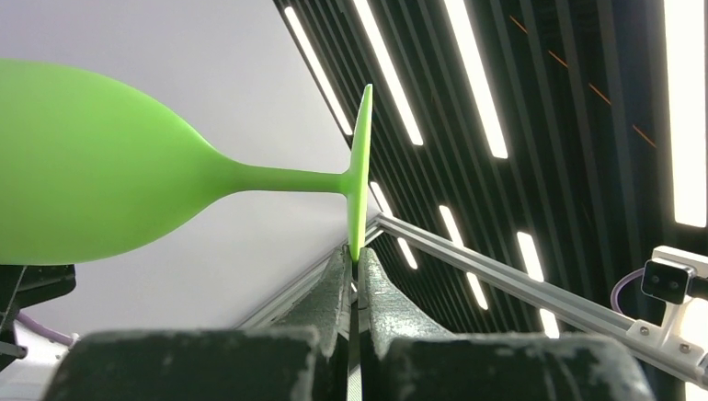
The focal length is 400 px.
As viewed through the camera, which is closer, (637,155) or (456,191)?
(637,155)

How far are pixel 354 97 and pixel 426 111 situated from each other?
0.84 meters

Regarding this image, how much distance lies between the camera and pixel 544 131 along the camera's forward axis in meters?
1.94

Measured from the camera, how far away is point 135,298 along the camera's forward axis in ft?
2.45

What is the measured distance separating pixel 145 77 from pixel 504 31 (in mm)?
1567

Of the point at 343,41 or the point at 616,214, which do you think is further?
the point at 343,41

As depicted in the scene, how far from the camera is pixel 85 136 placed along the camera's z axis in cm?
12.9

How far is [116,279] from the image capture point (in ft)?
2.37

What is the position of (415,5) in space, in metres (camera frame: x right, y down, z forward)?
(0.333, -1.063, 2.160)

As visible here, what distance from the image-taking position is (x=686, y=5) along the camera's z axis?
117.4 centimetres

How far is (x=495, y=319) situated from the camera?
11.296 feet

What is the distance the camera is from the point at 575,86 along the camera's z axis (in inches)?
63.45

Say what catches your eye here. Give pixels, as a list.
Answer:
- green wine glass (68, 187)

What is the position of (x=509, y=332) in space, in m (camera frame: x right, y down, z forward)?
(1.334, 1.130, 3.337)

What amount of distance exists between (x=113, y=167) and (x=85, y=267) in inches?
27.45

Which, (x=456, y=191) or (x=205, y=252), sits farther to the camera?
(x=456, y=191)

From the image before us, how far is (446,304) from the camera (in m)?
4.12

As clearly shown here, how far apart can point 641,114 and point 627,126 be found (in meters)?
0.07
